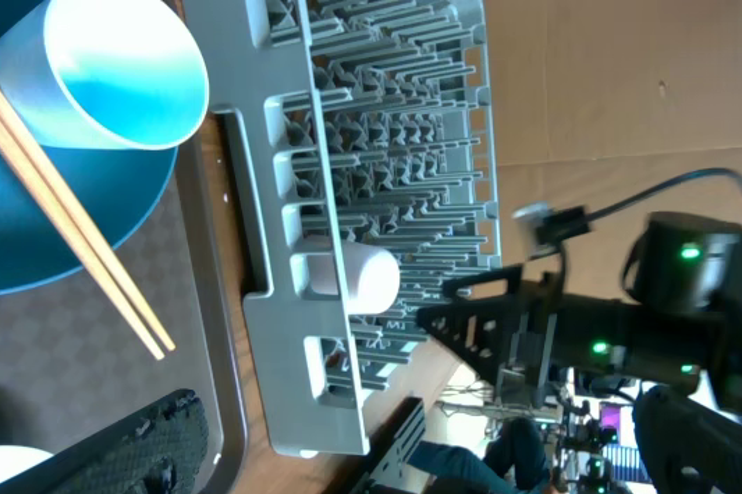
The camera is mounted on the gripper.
1. my fingertips and the blue plate seen at [21, 256], less than 50 cm apart? True or false?
true
